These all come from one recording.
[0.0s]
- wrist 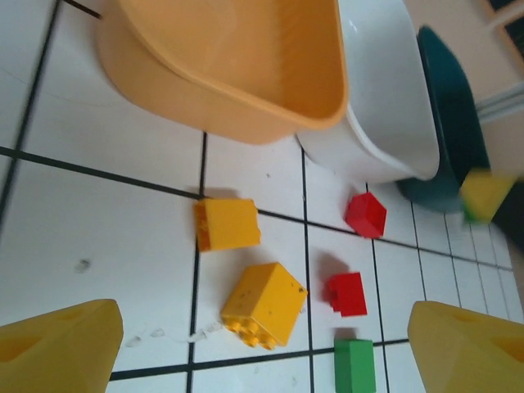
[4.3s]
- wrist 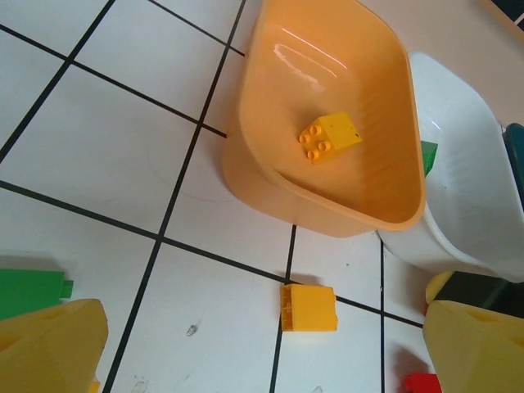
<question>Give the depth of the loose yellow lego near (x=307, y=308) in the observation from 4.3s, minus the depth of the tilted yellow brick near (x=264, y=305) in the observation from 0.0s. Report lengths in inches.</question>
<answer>1.7 inches</answer>
